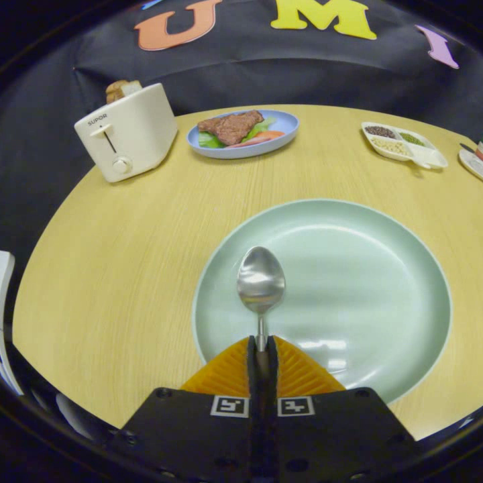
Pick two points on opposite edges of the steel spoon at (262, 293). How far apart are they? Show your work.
Physical span ≈ 3.6 cm
Edge pixels: (242, 302), (285, 284)
Apparent span = √((285 - 242)² + (302 - 284)²) = 47 px
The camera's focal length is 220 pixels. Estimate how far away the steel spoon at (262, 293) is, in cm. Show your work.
Depth = focal length · physical span / apparent span = 220 · 3.6 / 47 = 16.9 cm
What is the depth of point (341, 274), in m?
0.179
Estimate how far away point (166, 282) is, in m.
0.185
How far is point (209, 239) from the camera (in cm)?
21.7
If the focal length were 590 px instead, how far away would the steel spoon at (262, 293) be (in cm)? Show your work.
Depth = focal length · physical span / apparent span = 590 · 3.6 / 47 = 45.2 cm
